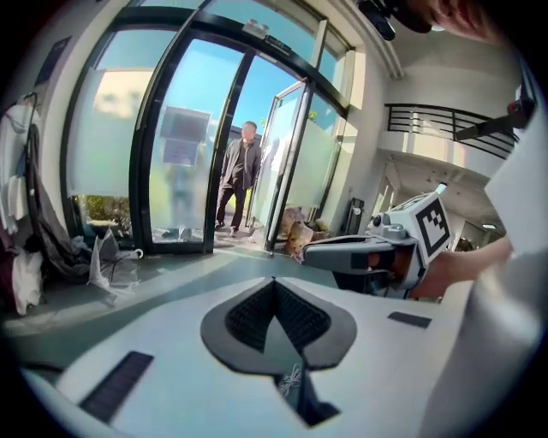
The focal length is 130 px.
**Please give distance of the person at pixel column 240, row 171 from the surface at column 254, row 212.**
about 2.6 ft

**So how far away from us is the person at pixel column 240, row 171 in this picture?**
about 6.7 ft

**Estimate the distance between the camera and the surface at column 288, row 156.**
about 5.7 ft

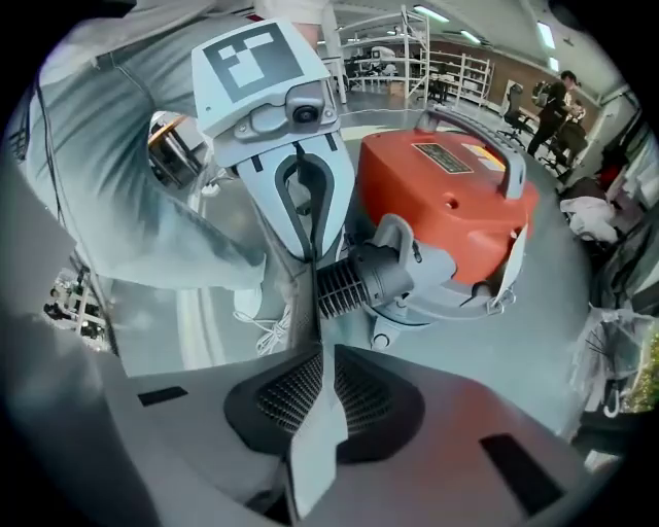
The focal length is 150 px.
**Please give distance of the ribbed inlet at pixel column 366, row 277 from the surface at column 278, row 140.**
about 0.5 ft

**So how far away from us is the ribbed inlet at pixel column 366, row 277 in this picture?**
about 0.5 ft

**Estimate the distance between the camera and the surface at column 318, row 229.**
about 0.5 ft

